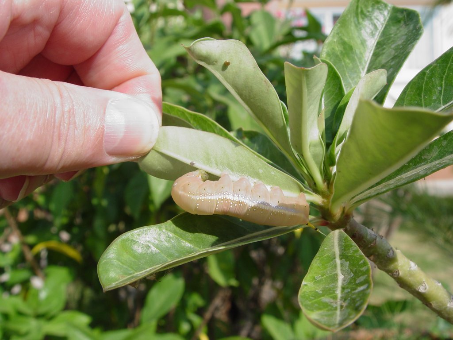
To grasp the caterpillar body segment, the gripper must open about 11 mm.
Taking its longest dimension, the caterpillar body segment measures about 39 mm.
Measured from the camera, the green leaf located at (174,245) is 156 mm away.
